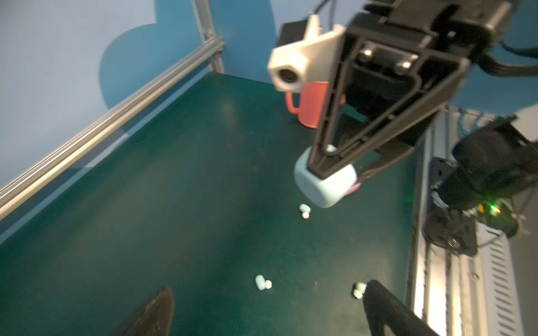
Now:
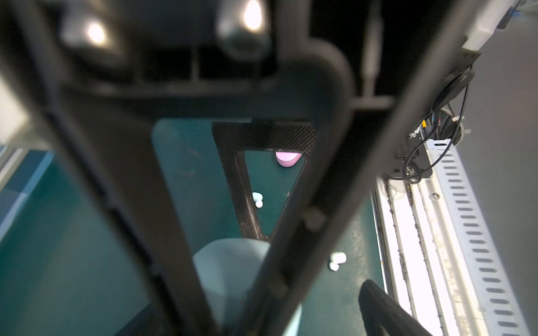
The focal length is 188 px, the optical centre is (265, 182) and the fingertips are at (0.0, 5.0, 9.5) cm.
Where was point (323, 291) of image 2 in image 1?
[341, 311]
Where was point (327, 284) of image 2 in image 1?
[346, 307]
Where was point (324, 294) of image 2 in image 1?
[341, 314]
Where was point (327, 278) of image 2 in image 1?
[347, 301]
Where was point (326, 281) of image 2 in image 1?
[345, 304]
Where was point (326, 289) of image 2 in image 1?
[344, 312]
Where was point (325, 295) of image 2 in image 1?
[341, 315]
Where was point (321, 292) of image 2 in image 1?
[338, 311]
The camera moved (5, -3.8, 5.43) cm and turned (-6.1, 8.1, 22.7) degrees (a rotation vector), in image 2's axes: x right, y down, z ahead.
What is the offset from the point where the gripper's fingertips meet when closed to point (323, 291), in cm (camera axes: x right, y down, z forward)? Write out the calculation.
In image 1: (341, 311)
Lens distortion: small
Corrected for the turn = (341, 311) rotated by (6.1, -8.1, -22.7) degrees = (344, 248)
Parallax in y = 248 − 291 = -43 px
Pixels from centre = 248 − 182 = 66 px
Depth = (focal length × move down − pixels from centre × move ahead) / parallax = (188 × (-3.8) − 66 × 5.43) / (-43) = (-714.4 − 358.38) / (-43) = -1072.78 / (-43) = 24.9 cm
Right of the camera ≈ 7.7 cm
Down from the camera ≈ 13.5 cm
From the fingertips = (right, down, depth) − fingertips = (7.7, 13.5, 24.9) − (0.0, 5.0, 9.5) = (7.7, 8.5, 15.4) cm
Between the fingers? no
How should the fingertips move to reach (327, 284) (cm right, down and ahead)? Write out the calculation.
In image 1: (346, 307)
Lens distortion: small
Corrected for the turn = (346, 307) rotated by (6.1, -8.1, -22.7) degrees = (346, 243)
Parallax in y = 243 − 284 = -41 px
Pixels from centre = 243 − 182 = 61 px
Depth = (focal length × move down − pixels from centre × move ahead) / parallax = (188 × (-3.8) − 61 × 5.43) / (-41) = (-714.4 − 331.23) / (-41) = -1045.63 / (-41) = 25.5 cm
Right of the camera ≈ 8.4 cm
Down from the camera ≈ 13.0 cm
From the fingertips = (right, down, depth) − fingertips = (8.4, 13.0, 25.5) − (0.0, 5.0, 9.5) = (8.4, 8.0, 16.0) cm
Between the fingers? no
